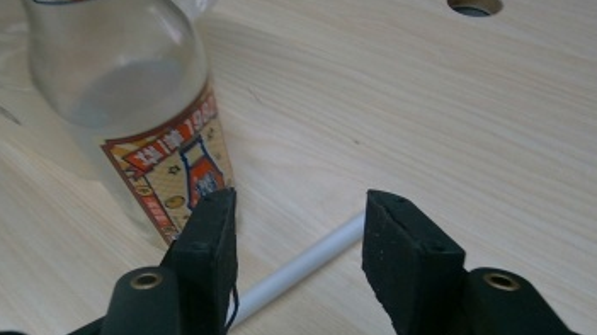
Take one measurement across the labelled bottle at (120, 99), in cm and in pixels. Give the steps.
Physical size ≈ 6.5 cm
Edge pixels: (71, 134), (201, 44)
Size in the image = √((201 - 71)² + (134 - 44)²) = 158 px
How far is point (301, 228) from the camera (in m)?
0.226
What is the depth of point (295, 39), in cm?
33.5
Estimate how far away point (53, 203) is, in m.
0.251
